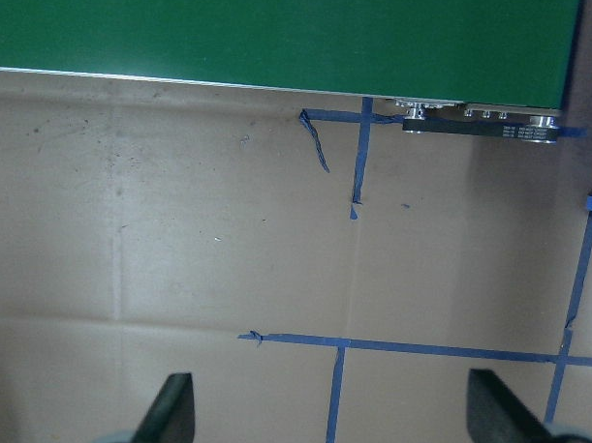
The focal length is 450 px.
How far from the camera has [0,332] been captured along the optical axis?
50.2 centimetres

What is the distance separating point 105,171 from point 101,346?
19.7 cm

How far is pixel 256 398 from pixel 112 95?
357 mm

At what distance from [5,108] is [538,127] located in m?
0.498

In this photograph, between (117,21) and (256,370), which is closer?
(117,21)

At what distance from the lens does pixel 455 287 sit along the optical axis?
1.555 ft

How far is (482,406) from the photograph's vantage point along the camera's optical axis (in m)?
0.134

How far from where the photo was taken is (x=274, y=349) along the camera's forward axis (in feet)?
1.625

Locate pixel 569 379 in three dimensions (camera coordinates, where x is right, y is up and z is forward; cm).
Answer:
(29.9, -17.3, 49.2)

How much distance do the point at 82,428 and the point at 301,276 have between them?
1.048ft

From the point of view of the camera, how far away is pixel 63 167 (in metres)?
0.460

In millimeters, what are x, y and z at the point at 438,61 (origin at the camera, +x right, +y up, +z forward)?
(114, 128, 360)

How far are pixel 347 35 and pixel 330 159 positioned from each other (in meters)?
0.126

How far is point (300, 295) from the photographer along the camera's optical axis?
48.1 cm

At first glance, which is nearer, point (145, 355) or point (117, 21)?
point (117, 21)

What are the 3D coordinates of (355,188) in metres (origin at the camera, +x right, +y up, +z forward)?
(0.060, 0.034, 0.455)

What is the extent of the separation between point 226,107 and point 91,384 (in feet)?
1.140

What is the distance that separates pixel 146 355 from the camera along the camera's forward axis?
1.648ft

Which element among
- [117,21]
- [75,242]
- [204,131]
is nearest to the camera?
[117,21]

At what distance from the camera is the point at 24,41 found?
1.198 feet

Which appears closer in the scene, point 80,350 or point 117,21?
point 117,21

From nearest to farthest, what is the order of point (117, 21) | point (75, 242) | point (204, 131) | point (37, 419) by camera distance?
point (117, 21)
point (204, 131)
point (75, 242)
point (37, 419)

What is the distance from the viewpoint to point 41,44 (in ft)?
1.198
